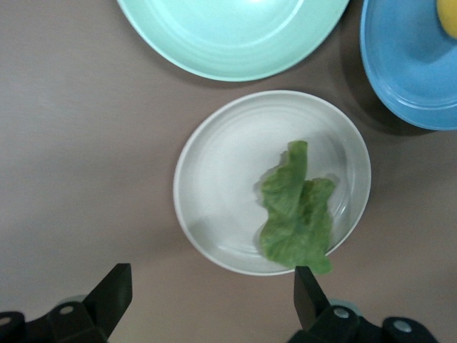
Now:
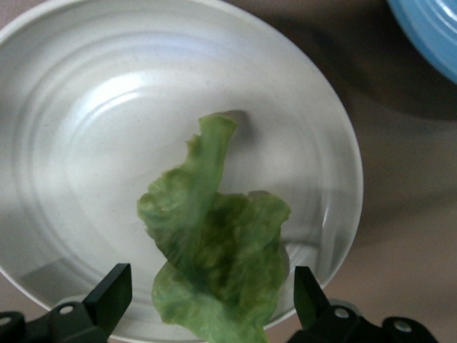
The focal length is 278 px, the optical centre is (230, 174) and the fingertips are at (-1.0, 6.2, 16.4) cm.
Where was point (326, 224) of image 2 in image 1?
[353, 192]
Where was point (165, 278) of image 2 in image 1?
[271, 228]
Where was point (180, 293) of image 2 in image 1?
[283, 233]
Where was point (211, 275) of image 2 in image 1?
[302, 219]
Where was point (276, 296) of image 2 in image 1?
[329, 237]
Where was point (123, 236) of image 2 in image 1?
[241, 210]
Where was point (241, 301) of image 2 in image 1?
[316, 234]
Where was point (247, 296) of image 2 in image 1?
[318, 233]
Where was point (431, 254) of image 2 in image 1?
[408, 208]
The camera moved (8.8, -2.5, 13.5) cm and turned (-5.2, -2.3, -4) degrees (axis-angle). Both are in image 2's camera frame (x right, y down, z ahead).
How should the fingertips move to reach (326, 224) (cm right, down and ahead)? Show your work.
Same point in image 1: (353, 192)
Lens distortion: small
Corrected for the turn = (353, 192) rotated by (5.2, 2.3, 4) degrees = (365, 176)
Parallax in y = 176 - 224 = -48 px
Pixels from centre = 176 - 174 = 2 px
Depth = (focal length * move down - pixels from centre * move ahead) / parallax = (278 * (-2.5) - 2 * 13.5) / (-48) = (-695 - 27) / (-48) = -722 / (-48) = 15.0 cm
Right of the camera = (x - centre x) * depth / focal length = (326 - 230) * 15.0 / 278 = 5.2 cm
Down from the camera = (y - centre y) * depth / focal length = (224 - 174) * 15.0 / 278 = 2.7 cm
Offset = (right, down, depth) - fingertips = (5.2, 2.7, 15.0) - (-1.0, 6.2, 16.4) = (6.2, -3.5, -1.4) cm
Would closing now pinch that exact spot? no
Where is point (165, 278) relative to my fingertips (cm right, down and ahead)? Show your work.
Same point in image 1: (271, 228)
Lens distortion: small
Corrected for the turn = (271, 228) rotated by (5.2, 2.3, 4) degrees = (279, 206)
Parallax in x = 279 - 165 = 114 px
Pixels from centre = 279 - 230 = 49 px
Depth = (focal length * move right - pixels from centre * move ahead) / parallax = (278 * 8.8 - 49 * 13.5) / 114 = (2446.4 - 661.5) / 114 = 1784.9 / 114 = 15.7 cm
Right of the camera = (x - centre x) * depth / focal length = (165 - 230) * 15.7 / 278 = -3.7 cm
Down from the camera = (y - centre y) * depth / focal length = (278 - 174) * 15.7 / 278 = 5.9 cm
Offset = (right, down, depth) - fingertips = (-3.7, 5.9, 15.7) - (-1.0, 6.2, 16.4) = (-2.7, -0.3, -0.7) cm
Would closing now pinch that exact spot? maybe
